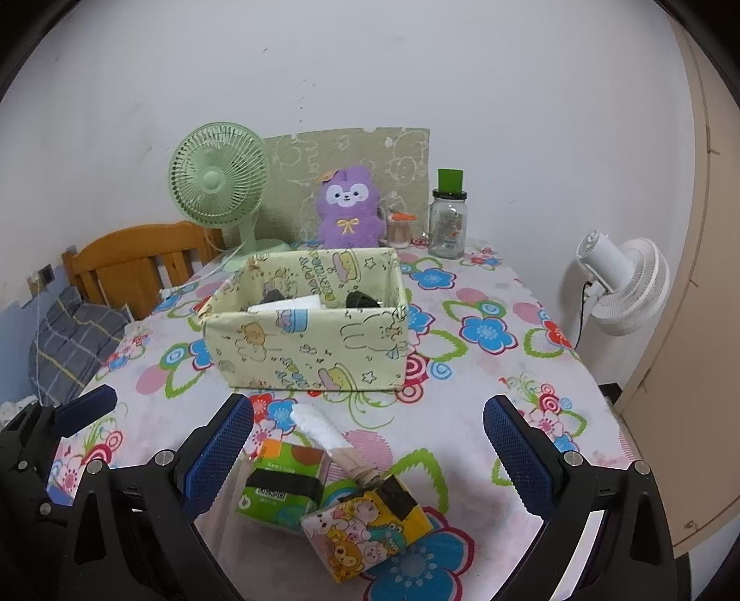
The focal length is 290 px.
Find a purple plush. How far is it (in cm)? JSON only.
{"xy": [347, 208], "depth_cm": 55.6}
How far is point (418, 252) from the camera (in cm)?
60.7
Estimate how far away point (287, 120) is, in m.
0.545
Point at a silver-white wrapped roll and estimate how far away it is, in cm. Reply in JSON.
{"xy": [324, 428], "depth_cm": 22.1}
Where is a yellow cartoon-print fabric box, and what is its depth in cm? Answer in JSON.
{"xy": [308, 328], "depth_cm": 23.3}
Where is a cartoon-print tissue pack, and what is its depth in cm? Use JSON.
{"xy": [368, 539], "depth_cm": 13.6}
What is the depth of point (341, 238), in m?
0.562
